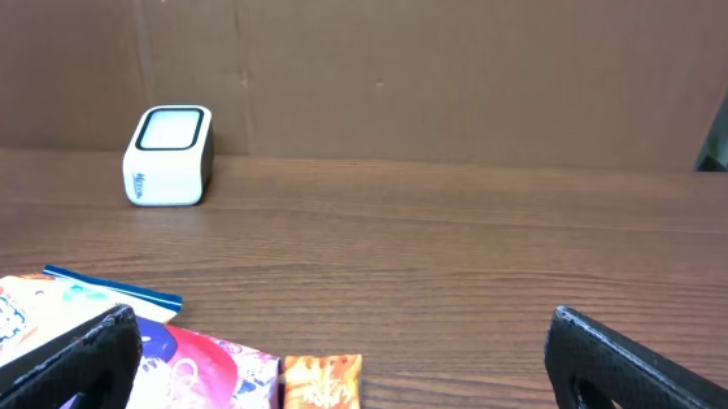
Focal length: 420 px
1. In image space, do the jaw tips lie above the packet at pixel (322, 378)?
yes
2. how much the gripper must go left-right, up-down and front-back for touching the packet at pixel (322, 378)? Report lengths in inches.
0.5 inches left, 6.0 inches down, 4.5 inches forward
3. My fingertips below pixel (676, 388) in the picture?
no
